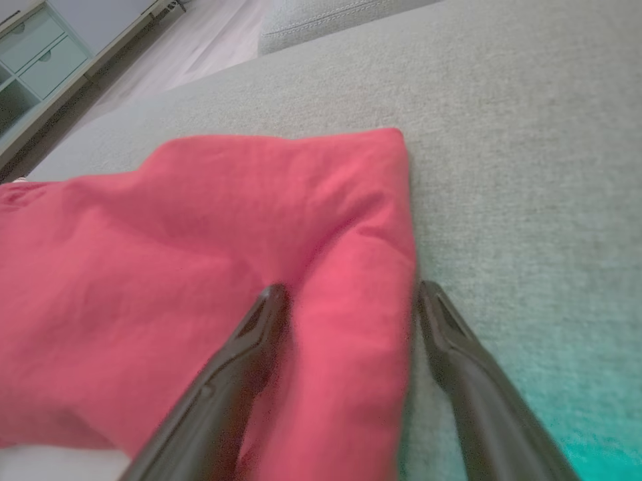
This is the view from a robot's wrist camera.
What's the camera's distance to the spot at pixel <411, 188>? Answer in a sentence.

Seen from the camera, the spot at pixel <411, 188> lies at a depth of 12.2cm.

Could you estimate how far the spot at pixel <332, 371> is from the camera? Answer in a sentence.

The depth at the spot at pixel <332, 371> is 7.2cm.

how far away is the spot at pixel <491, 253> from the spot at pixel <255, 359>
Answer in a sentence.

Taking depth into account, the spot at pixel <255, 359> and the spot at pixel <491, 253> are 7.3cm apart.

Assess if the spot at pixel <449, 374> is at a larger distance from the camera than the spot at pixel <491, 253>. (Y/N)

N

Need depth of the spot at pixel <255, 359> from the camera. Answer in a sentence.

The spot at pixel <255, 359> lies at roughly 8.0cm from the camera.

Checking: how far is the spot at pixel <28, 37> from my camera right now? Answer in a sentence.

The spot at pixel <28, 37> appears at a camera distance of 178.1cm.

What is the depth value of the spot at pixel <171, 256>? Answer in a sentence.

In this image, the depth of the spot at pixel <171, 256> is roughly 11.0cm.

